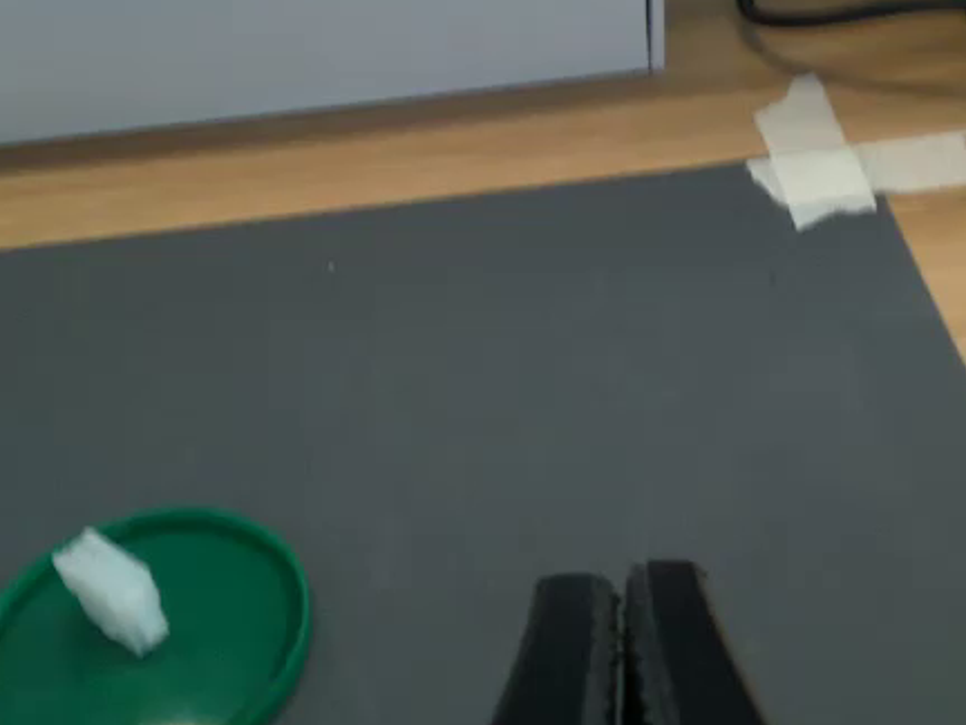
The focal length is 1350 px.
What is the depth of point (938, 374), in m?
0.417
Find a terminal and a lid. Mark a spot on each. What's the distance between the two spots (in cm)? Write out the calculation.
Terminal: at (112, 587), depth: about 34.8 cm
Lid: at (197, 683), depth: about 34.3 cm
Gap across the image: about 3.3 cm
Depth gap = 34.8 - 34.3 = 0.5 cm
Distance = sqrt(gap across the image^2 + depth gap^2) = sqrt(3.3^2 + 0.5^2) = 3.3 cm
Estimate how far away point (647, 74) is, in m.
0.569
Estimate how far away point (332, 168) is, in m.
0.533
